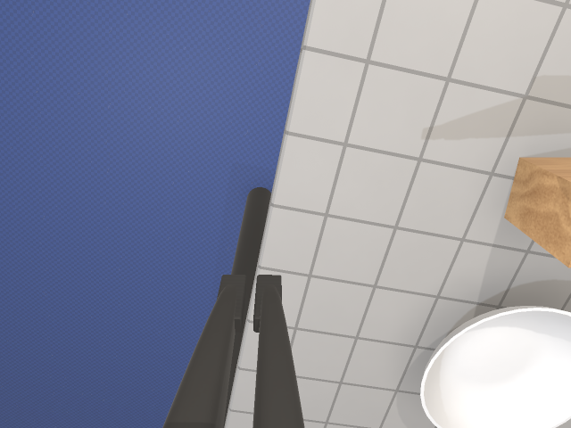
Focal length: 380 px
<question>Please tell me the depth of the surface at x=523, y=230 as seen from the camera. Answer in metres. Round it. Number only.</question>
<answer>0.29</answer>
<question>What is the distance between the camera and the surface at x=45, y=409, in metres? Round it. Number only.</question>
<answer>1.71</answer>
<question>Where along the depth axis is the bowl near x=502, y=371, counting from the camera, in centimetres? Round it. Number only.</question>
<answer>37</answer>
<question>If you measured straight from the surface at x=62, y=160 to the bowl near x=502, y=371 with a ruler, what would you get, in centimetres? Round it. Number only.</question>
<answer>132</answer>
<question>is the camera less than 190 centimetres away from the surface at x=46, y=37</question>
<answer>yes</answer>
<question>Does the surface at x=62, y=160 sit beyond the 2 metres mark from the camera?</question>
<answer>no</answer>
